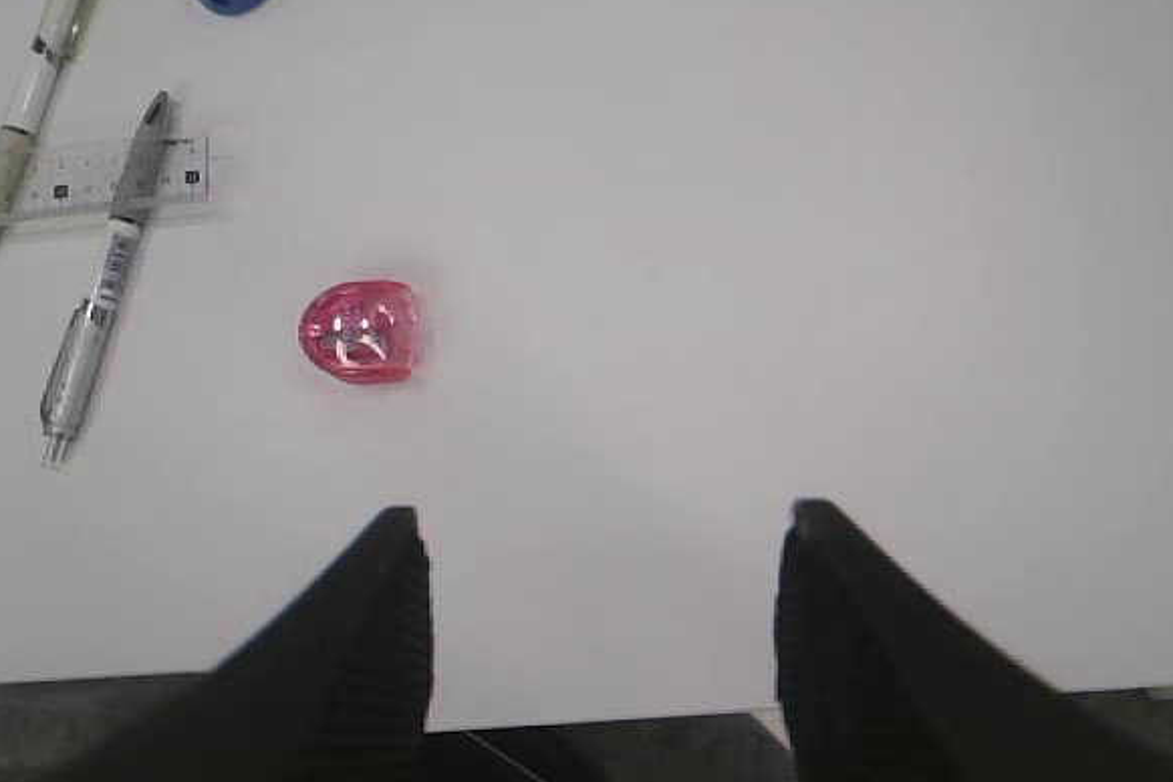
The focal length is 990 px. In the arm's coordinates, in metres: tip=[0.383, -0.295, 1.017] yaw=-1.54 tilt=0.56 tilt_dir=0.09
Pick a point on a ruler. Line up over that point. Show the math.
Ruler: at (69, 180)
Spot straight below the gripper: (608, 484)
Error right in the picture ≈ -0.206 m
Error up in the picture ≈ 0.116 m
Picture right, in the arm's axes = (cos(yaw), sin(yaw)) = (cos(-1.54), sin(-1.54)) = (0.031, -1.000)
Picture up, in the arm's axes = (-sin(yaw), cos(yaw)) = (1.000, 0.031)
Move = error right · picture right + error up · picture up = -0.206 · (0.031, -1.000) + 0.116 · (1.000, 0.031) = (0.110, 0.210) m
Target = tip + move = (0.383, -0.295) + (0.110, 0.210) = (0.493, -0.085) m
Distance to move = √(0.110² + 0.210²) = 0.237 m
Lined up to begin with (within 0.02 m)? 0.237 ≥ 0.02, so no
